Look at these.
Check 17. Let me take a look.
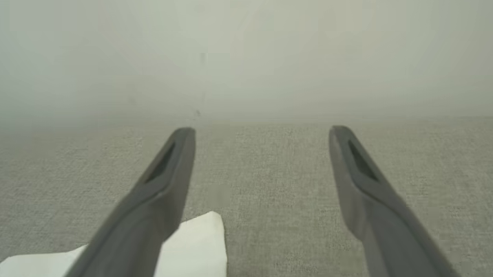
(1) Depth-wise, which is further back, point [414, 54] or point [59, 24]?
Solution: point [59, 24]
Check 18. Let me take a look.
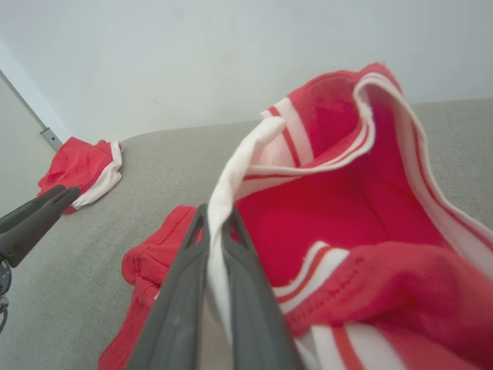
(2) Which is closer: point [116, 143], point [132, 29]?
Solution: point [116, 143]
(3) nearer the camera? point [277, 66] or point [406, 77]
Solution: point [406, 77]
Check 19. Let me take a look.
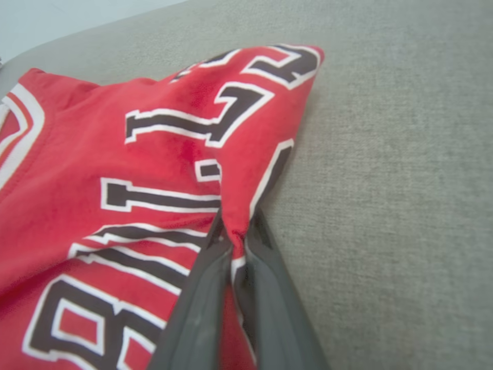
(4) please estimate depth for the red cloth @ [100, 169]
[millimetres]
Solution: 98mm
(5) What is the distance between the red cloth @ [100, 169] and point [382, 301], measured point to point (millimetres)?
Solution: 108mm
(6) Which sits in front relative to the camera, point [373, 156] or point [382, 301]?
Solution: point [382, 301]
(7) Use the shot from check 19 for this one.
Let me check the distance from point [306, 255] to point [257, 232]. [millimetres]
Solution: 18mm
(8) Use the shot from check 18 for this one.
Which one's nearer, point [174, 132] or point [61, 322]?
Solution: point [61, 322]
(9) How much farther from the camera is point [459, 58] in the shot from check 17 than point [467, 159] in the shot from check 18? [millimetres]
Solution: 139mm
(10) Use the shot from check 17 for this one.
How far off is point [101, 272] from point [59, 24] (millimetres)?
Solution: 465mm
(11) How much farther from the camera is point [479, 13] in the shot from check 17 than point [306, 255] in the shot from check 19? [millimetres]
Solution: 244mm
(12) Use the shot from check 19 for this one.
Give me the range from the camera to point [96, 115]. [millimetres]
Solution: 121mm
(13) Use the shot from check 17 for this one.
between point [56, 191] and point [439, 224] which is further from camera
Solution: point [56, 191]
